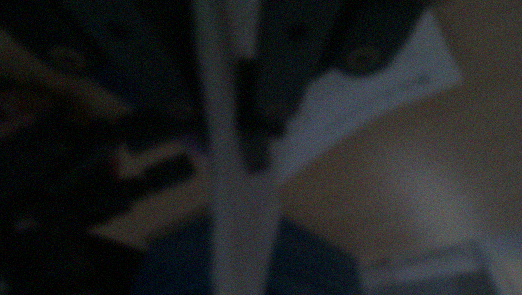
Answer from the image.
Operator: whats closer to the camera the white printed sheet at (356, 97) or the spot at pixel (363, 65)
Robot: the spot at pixel (363, 65)
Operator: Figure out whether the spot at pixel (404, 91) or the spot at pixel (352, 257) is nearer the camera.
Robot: the spot at pixel (404, 91)
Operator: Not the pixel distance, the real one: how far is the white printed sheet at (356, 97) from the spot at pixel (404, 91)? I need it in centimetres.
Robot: 3.3 cm
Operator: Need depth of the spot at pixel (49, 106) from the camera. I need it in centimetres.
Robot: 19.1 cm
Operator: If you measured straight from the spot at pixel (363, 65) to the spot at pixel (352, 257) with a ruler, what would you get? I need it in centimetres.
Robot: 44.1 cm
